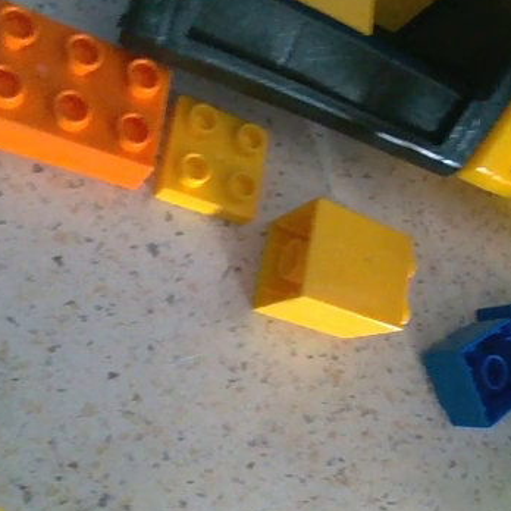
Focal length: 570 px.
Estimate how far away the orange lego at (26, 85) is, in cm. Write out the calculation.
Real span: about 3.5 cm
Edges: (7, 149), (48, 19)
Span in pixels = sqrt((48 - 7)^2 + (149 - 19)^2) = 136 px
Distance from the camera = focal length * real span / span in pixels = 570 * 3.5 / 136 = 14.7 cm
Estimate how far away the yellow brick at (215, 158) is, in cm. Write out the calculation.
Real span: about 3.2 cm
Edges: (201, 211), (227, 115)
Span in pixels = sqrt((227 - 201)^2 + (211 - 115)^2) = 99 px
Distance from the camera = focal length * real span / span in pixels = 570 * 3.2 / 99 = 18.4 cm
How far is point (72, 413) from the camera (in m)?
0.158
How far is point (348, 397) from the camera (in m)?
0.205
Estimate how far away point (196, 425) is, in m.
0.176
